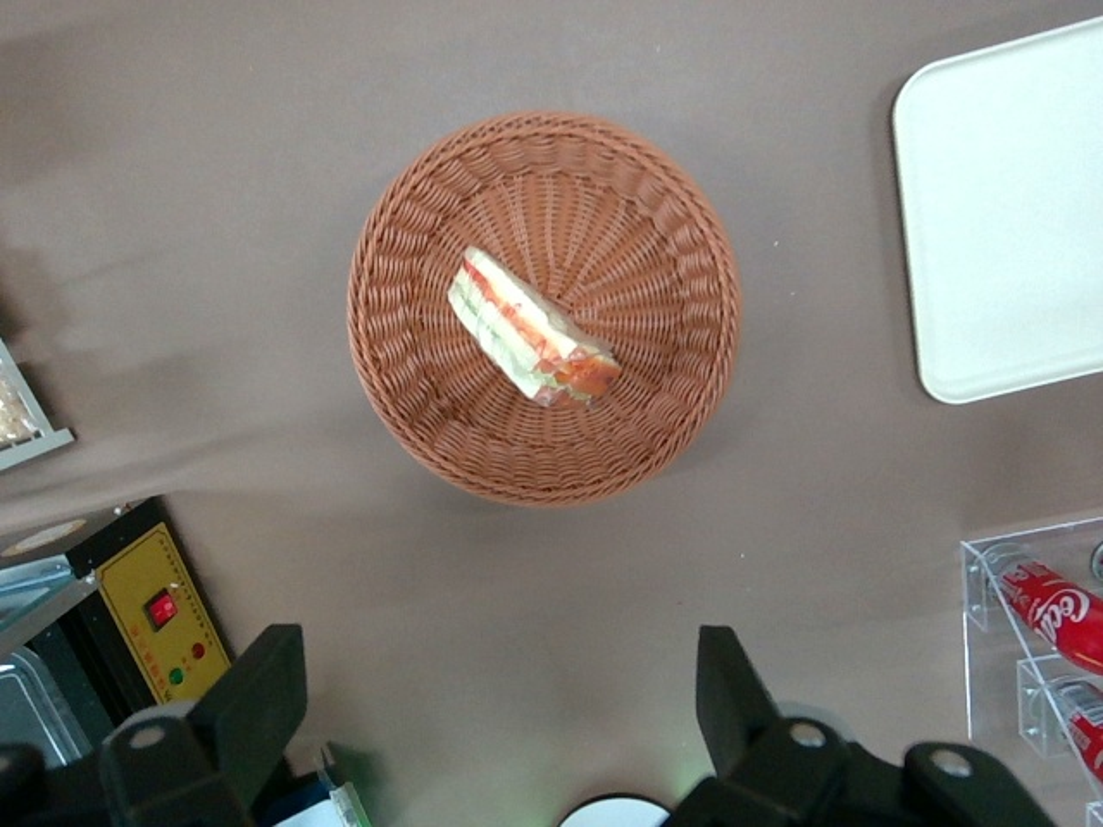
Where would the sandwich be in the camera's coordinate system (x right, y up, z backward)? Give x, y, z in m.
Answer: (-0.018, 0.059, -0.447)
